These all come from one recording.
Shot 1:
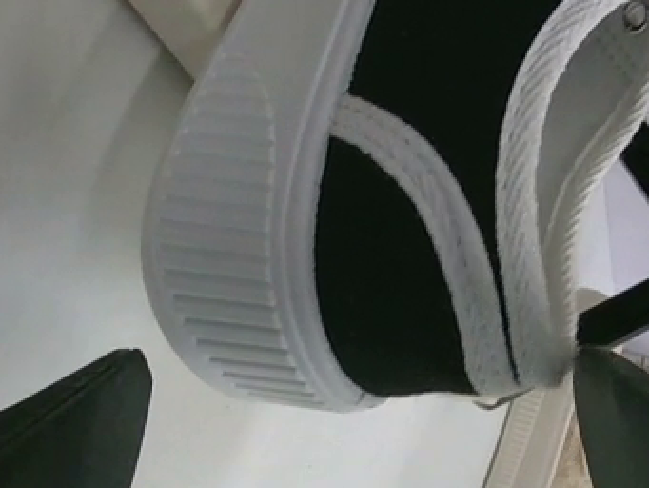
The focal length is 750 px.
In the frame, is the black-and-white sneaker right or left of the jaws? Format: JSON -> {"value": "right"}
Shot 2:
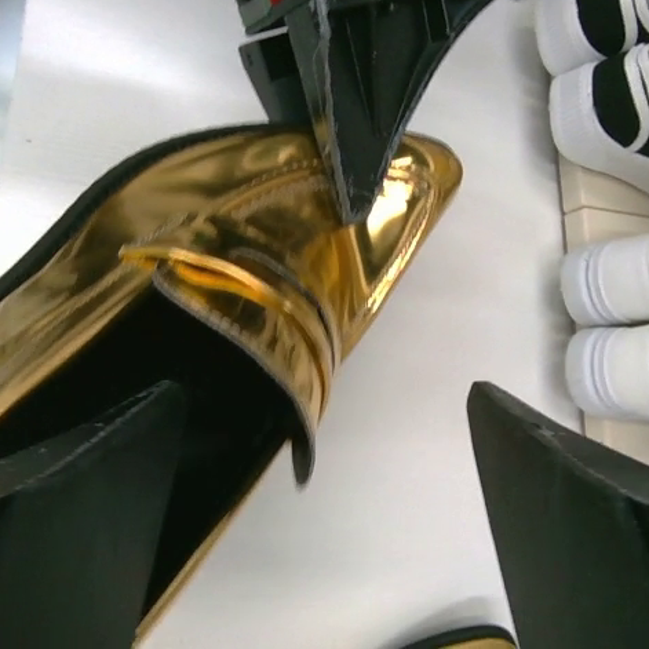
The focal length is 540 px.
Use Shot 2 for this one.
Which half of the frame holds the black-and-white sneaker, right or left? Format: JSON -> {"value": "right"}
